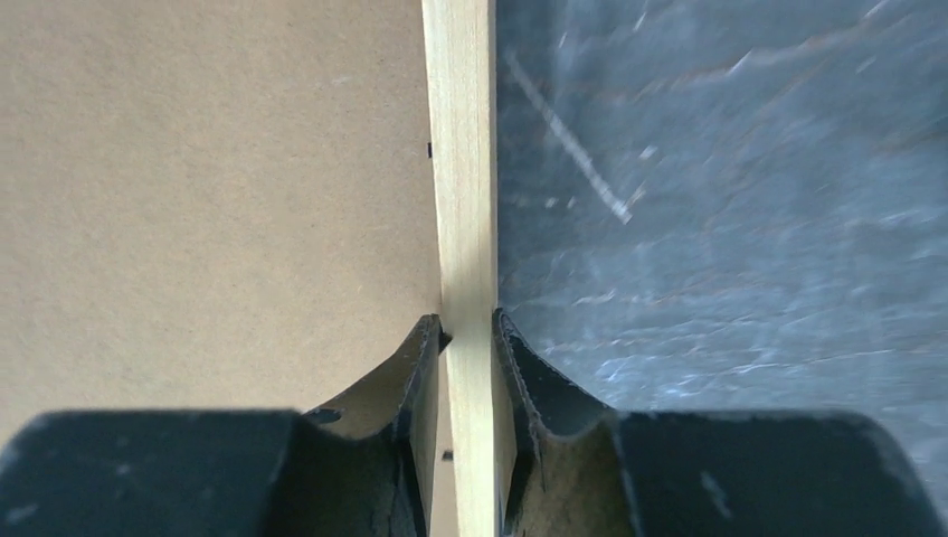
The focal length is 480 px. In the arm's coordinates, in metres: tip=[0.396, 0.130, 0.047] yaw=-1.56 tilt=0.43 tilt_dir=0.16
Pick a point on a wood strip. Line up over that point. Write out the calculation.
Wood strip: at (465, 291)
Going straight down, the gripper lands at: (467, 313)
Offset right in the image ≈ -0.001 m
Offset up in the image ≈ 0.008 m
Image right, in the arm's axes = (cos(yaw), sin(yaw)) = (cos(-1.56), sin(-1.56)) = (0.011, -1.000)
Image up, in the arm's axes = (-sin(yaw), cos(yaw)) = (1.000, 0.011)
Move = offset right · image right + offset up · image up = -0.001 · (0.011, -1.000) + 0.008 · (1.000, 0.011) = (0.008, 0.001) m
Goal = tip + move = (0.396, 0.130) + (0.008, 0.001) = (0.404, 0.131) m
Distance to move = √(0.008² + 0.001²) = 0.008 m
Lined up already (within 0.02 m)? 0.008 < 0.02, so yes
